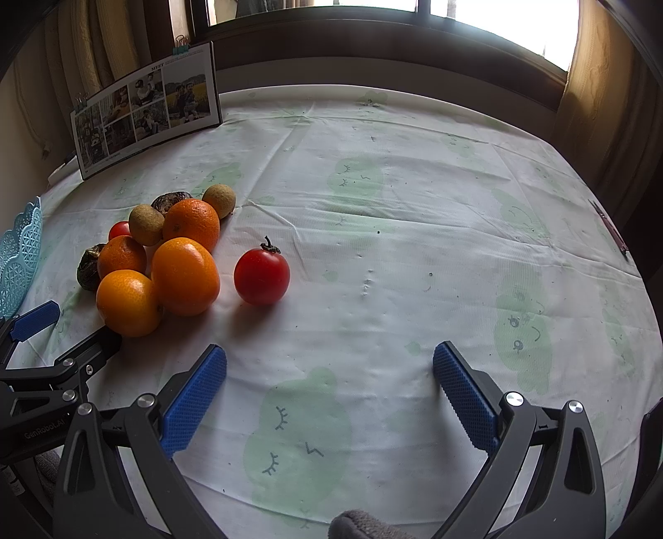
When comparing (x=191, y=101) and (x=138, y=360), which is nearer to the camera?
(x=138, y=360)

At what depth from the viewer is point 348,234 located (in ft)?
0.53

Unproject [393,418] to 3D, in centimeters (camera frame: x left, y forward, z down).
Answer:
(-2.8, 9.6, 6.3)

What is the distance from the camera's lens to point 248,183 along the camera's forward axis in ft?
0.65

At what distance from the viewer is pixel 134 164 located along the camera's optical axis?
0.868ft

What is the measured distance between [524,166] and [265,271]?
1.099 ft

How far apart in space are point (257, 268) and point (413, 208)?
0.12 metres

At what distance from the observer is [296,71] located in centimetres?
51.8

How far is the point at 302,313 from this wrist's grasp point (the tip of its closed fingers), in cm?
2.2

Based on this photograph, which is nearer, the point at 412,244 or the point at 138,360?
the point at 138,360

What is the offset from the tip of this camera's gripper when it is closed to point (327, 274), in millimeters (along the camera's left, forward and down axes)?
(2, 13, -36)

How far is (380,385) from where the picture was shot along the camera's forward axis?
0.10 metres

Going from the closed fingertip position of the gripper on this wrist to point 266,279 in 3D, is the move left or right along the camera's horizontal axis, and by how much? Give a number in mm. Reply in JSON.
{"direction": "left", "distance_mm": 31}

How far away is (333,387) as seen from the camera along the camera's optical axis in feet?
0.34

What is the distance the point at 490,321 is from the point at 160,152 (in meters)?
0.41

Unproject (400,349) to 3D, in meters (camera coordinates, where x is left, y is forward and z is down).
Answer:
(-0.034, 0.115, 0.036)

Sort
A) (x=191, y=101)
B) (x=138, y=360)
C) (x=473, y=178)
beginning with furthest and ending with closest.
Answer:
1. (x=191, y=101)
2. (x=473, y=178)
3. (x=138, y=360)

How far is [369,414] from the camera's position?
97 mm

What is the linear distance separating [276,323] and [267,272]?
0.03 meters

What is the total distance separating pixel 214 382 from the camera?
3.76 inches

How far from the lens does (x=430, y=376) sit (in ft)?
0.35

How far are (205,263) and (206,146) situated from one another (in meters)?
0.23

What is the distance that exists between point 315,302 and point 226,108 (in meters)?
0.40

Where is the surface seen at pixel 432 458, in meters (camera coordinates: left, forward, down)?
(-0.045, 0.083, 0.081)

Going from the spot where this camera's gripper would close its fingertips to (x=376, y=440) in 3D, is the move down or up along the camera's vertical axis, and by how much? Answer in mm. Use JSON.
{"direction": "down", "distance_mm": 34}

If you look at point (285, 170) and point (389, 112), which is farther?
point (389, 112)

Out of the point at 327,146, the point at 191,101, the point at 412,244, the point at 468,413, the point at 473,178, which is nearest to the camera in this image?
the point at 468,413
